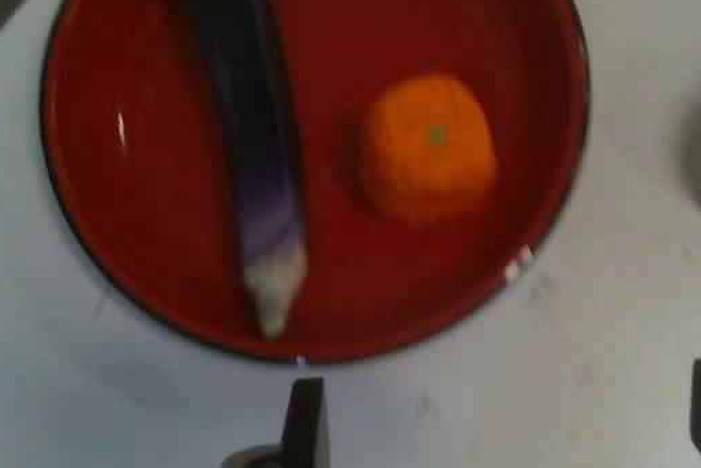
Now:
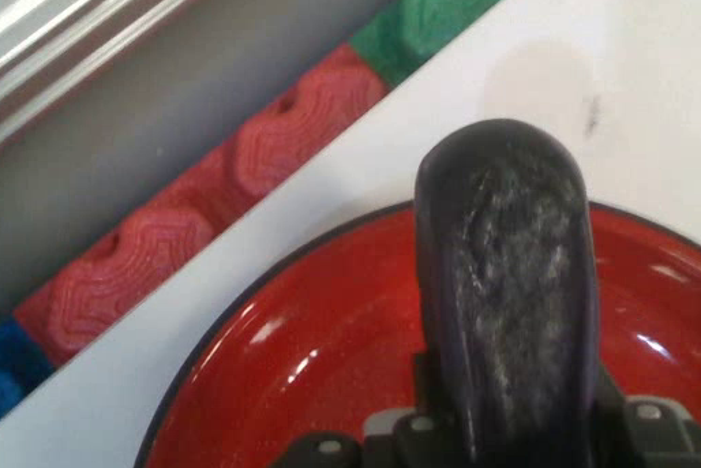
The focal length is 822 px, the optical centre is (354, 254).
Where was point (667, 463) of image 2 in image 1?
on the gripper
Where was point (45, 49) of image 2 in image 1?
out of view
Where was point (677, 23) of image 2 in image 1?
out of view
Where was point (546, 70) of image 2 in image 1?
out of view
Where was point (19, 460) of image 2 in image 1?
out of view
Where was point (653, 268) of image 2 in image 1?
out of view
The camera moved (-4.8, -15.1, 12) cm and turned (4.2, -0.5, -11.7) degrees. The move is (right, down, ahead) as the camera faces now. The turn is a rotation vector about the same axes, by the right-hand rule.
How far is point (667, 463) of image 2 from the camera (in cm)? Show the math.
Same point in image 1: it moves with the camera, so can't triangulate
Estimated depth: about 11.7 cm
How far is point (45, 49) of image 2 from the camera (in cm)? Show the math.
Same point in image 1: out of view, so can't triangulate
Estimated depth: about 35.4 cm
